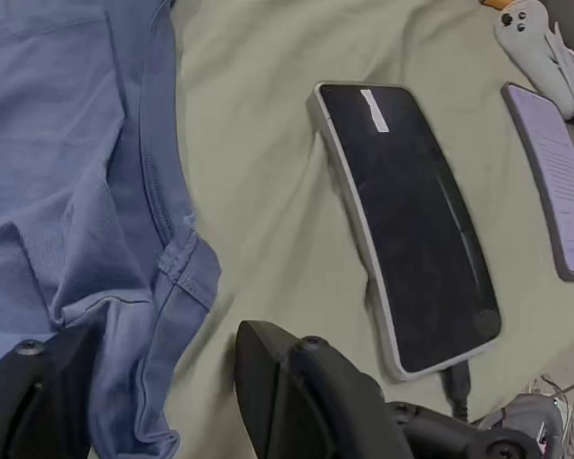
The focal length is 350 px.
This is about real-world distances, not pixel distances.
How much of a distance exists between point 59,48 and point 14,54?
0.098ft

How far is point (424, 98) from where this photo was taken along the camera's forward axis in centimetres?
21.7

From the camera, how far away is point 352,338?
0.142m

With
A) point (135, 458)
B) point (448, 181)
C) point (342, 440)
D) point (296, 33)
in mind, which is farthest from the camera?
point (296, 33)

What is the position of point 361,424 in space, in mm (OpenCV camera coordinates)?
(22, 50, 84)

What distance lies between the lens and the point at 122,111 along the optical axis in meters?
0.149

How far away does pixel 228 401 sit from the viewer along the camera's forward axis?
11.9 centimetres

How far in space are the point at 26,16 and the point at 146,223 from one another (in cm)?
17.9

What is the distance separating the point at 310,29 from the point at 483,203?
15.7 centimetres

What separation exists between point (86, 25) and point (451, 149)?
0.241 metres

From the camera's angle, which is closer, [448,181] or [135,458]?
[135,458]

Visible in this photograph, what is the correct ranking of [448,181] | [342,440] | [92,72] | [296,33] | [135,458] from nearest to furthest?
1. [342,440]
2. [135,458]
3. [92,72]
4. [448,181]
5. [296,33]

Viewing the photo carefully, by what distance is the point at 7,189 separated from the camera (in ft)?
0.521

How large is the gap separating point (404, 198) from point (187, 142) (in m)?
0.109

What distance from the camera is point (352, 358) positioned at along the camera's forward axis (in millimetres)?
138

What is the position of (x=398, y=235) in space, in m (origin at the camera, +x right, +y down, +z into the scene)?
(0.052, 0.004, 0.160)

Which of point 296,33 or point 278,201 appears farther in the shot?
point 296,33

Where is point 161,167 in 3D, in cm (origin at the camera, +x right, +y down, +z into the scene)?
(-5.5, -2.7, 14.5)

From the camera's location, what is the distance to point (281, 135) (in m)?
0.171

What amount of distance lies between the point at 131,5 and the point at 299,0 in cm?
12.7

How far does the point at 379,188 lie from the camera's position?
167 millimetres

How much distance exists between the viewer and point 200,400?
0.118 metres
